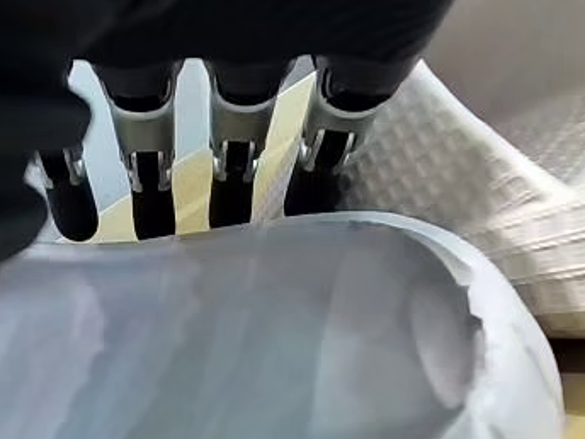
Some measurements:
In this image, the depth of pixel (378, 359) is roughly 11.0 cm.
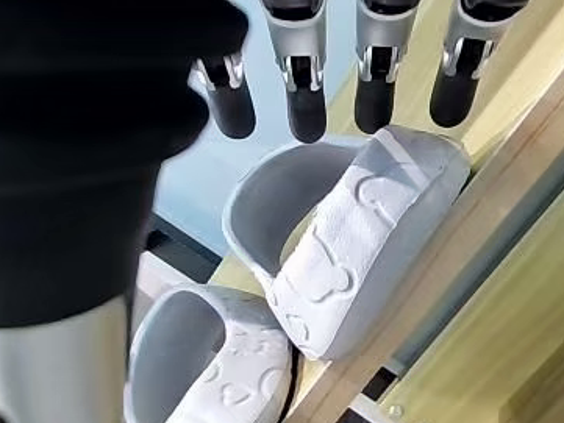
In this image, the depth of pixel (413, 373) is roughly 45.7 cm.
